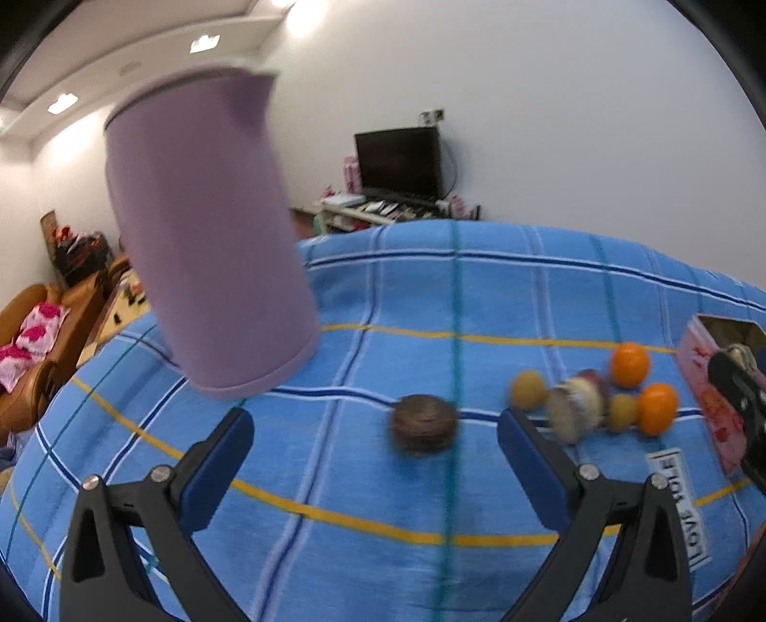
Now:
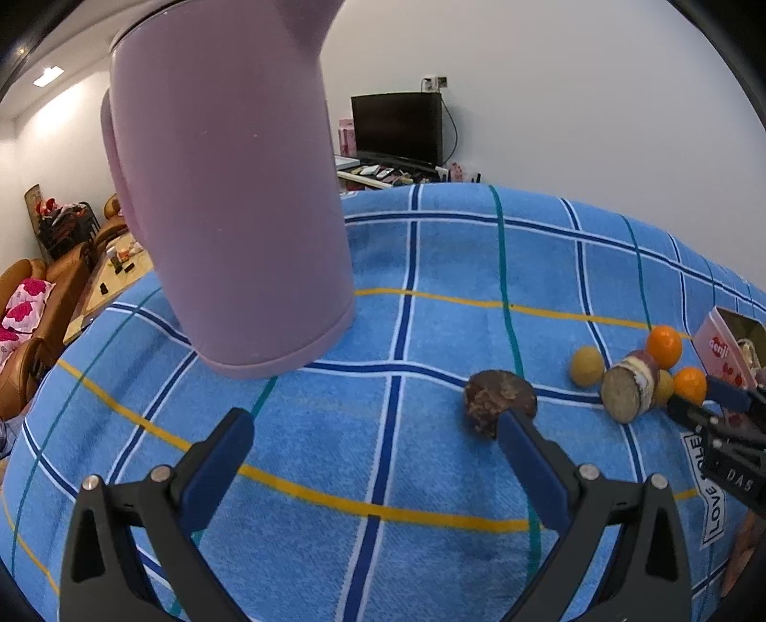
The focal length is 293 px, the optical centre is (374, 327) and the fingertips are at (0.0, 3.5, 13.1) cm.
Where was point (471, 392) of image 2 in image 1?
[397, 414]
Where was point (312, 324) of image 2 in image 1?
[273, 354]
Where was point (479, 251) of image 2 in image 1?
[436, 285]
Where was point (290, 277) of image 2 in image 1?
[251, 316]
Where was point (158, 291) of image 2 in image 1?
[156, 325]
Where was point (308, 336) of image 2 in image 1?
[273, 364]
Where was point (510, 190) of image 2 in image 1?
[472, 223]
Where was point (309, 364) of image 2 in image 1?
[273, 389]
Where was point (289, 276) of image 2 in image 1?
[251, 316]
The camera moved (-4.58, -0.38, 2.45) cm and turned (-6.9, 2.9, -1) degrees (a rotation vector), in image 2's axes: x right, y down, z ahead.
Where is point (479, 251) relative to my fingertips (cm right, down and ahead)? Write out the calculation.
Match in image 1: (436, 285)
Lens distortion: too large to triangulate
Depth by eye ≈ 22.9 cm
Right of the camera ≈ 8.8 cm
Down from the camera ≈ -6.4 cm
From the fingertips = (right, down, depth) - fingertips = (8.8, -6.4, 22.9) - (0.0, 3.5, 13.1) = (8.8, -9.9, 9.8) cm
Between the fingers? no
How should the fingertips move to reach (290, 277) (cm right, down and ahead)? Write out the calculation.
Match in image 1: (251, 316)
Lens distortion: too large to triangulate
Depth by eye ≈ 15.1 cm
Right of the camera ≈ -4.5 cm
Down from the camera ≈ -2.7 cm
From the fingertips = (right, down, depth) - fingertips = (-4.5, -2.7, 15.1) - (0.0, 3.5, 13.1) = (-4.5, -6.2, 2.0) cm
Between the fingers? no
